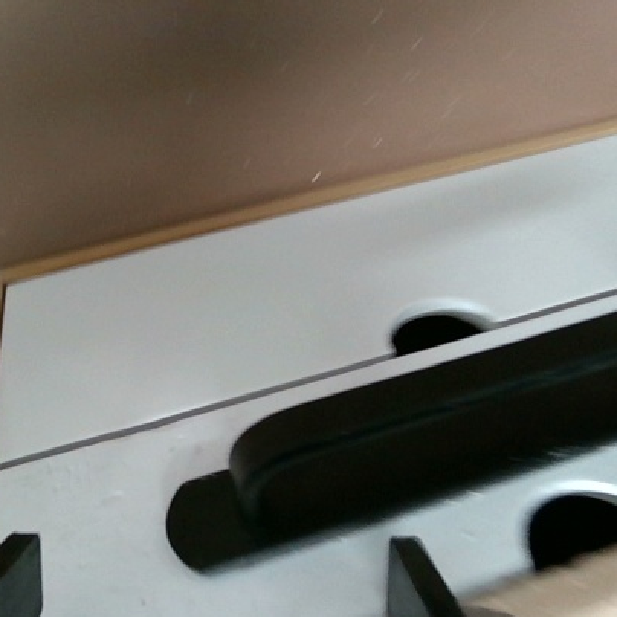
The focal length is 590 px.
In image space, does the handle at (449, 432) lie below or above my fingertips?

above

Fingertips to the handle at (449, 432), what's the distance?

7.2 cm

